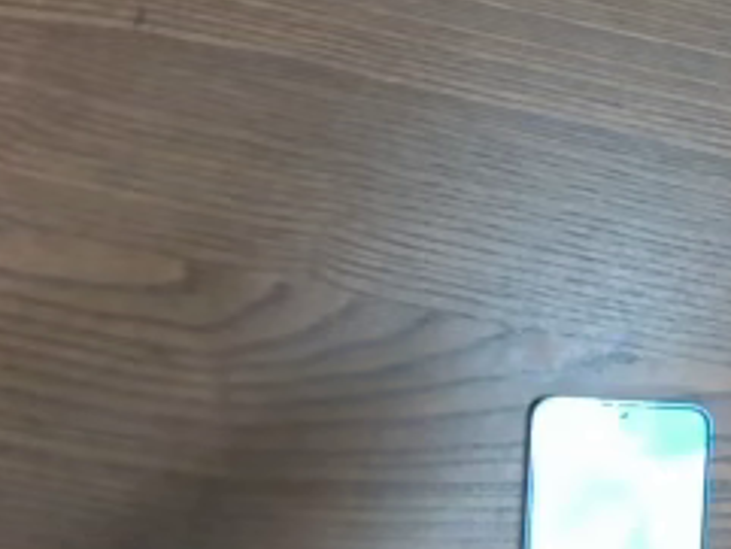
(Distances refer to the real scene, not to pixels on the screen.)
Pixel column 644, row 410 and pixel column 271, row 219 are 17 centimeters apart.
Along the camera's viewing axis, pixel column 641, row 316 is 40 centimeters out.
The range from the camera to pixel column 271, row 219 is 41 centimeters.
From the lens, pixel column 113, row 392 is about 40 centimeters away.
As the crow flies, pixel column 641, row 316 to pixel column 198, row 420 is 18 centimeters.
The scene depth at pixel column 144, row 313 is 40 centimeters.
